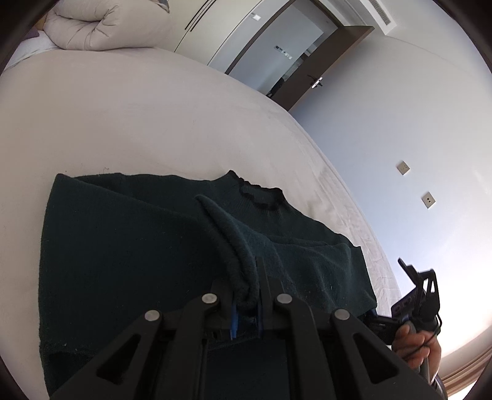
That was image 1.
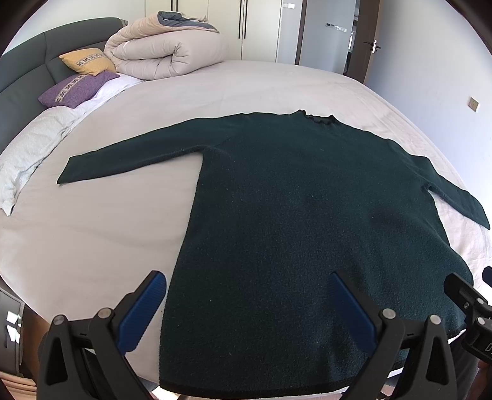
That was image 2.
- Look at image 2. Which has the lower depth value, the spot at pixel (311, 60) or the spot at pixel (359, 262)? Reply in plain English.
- The spot at pixel (359, 262) is nearer the lens.
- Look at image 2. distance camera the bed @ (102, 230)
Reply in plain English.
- The depth is 19.3 cm.
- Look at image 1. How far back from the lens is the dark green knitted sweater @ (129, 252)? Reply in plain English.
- I'd estimate 11.2 cm.
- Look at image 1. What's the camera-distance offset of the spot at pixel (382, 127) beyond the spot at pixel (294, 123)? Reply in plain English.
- About 16.2 cm.
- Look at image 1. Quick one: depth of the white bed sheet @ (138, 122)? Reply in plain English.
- The depth is 20.6 cm.
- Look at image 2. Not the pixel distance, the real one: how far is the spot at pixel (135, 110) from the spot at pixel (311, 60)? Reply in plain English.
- ~283.4 cm
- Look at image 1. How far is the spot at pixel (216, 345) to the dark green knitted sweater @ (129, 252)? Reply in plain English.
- Just about 8.8 cm.
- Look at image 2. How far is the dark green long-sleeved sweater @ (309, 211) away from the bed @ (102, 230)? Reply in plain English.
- About 25.5 cm.
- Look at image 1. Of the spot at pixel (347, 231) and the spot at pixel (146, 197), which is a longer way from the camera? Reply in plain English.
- The spot at pixel (347, 231), by depth.
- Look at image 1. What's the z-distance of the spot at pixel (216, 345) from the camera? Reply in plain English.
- The spot at pixel (216, 345) sits about 10.5 cm away.
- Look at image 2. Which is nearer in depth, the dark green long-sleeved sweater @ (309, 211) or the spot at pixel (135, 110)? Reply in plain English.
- The dark green long-sleeved sweater @ (309, 211) is nearer the lens.
